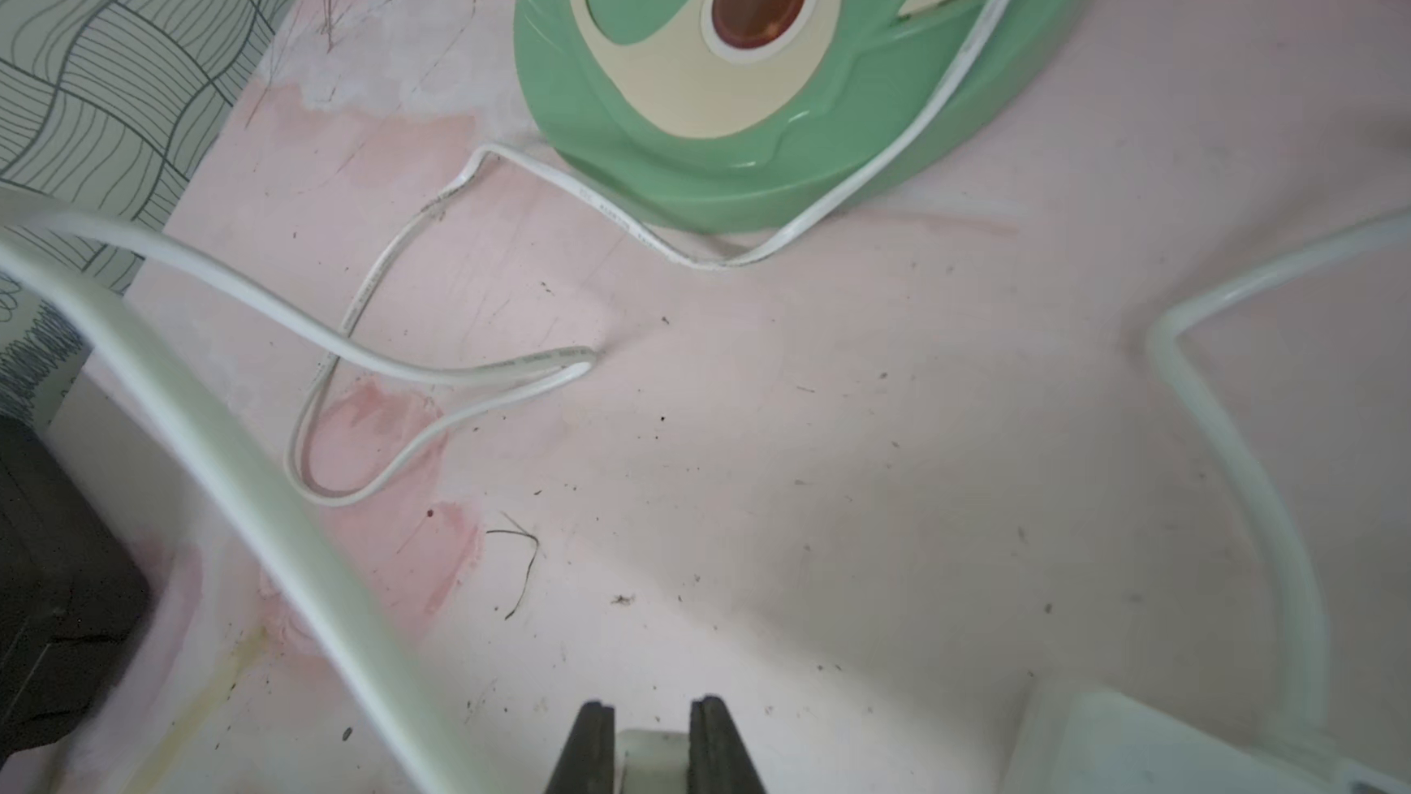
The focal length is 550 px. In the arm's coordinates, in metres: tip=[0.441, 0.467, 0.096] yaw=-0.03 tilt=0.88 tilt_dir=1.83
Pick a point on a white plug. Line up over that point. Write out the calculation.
White plug: at (646, 782)
Where the gripper would land: (649, 730)
Gap right in the image ≈ 0.006 m
Gap up in the image ≈ -0.003 m
Image right, in the arm's axes = (cos(yaw), sin(yaw)) = (cos(-0.03), sin(-0.03)) = (1.000, -0.030)
Image up, in the arm's axes = (-sin(yaw), cos(yaw)) = (0.030, 1.000)
Move = gap right · image right + gap up · image up = 0.006 · (1.000, -0.030) + (-0.003) · (0.030, 1.000) = (0.006, -0.003) m
Target = tip + move = (0.441, 0.467) + (0.006, -0.003) = (0.447, 0.464) m
Distance to move = √(0.006² + (-0.003)²) = 0.007 m
Lined up already (within 0.02 m)? 0.007 < 0.02, so yes
